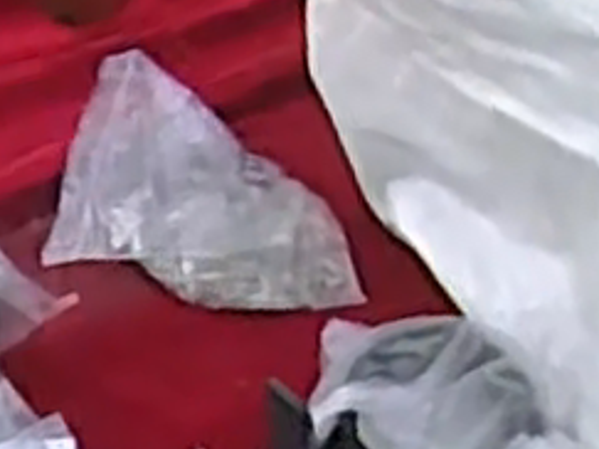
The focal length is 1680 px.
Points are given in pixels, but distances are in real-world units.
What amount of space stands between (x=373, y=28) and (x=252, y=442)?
6.51 inches

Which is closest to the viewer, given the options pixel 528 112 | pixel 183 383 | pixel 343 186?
pixel 528 112

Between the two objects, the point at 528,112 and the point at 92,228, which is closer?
the point at 528,112

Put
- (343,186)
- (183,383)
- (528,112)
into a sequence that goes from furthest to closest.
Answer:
(343,186) > (183,383) > (528,112)

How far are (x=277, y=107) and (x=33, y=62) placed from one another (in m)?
0.116

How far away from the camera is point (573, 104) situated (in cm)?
59.0

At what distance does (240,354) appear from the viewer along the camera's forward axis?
668 millimetres

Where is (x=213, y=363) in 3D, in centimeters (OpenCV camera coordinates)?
(-3.4, 5.5, 66.4)

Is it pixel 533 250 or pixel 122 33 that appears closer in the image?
pixel 533 250

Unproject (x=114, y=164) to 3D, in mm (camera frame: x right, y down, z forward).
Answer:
(-78, -26, 709)

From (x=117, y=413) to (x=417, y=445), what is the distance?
126 millimetres

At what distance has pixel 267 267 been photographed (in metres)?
0.685

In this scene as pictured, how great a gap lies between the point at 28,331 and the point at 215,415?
0.261 ft

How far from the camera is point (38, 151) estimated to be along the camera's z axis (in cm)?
72.6

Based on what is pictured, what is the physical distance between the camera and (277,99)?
2.485 ft

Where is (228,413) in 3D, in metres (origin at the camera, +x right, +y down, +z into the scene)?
(-0.028, 0.073, 0.648)

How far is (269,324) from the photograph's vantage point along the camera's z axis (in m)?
0.678

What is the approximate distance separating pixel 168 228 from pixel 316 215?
0.065 m

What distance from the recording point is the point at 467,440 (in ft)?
1.976

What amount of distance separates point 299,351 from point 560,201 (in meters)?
0.119

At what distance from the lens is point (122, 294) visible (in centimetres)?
68.3

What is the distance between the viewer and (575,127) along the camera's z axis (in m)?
0.590
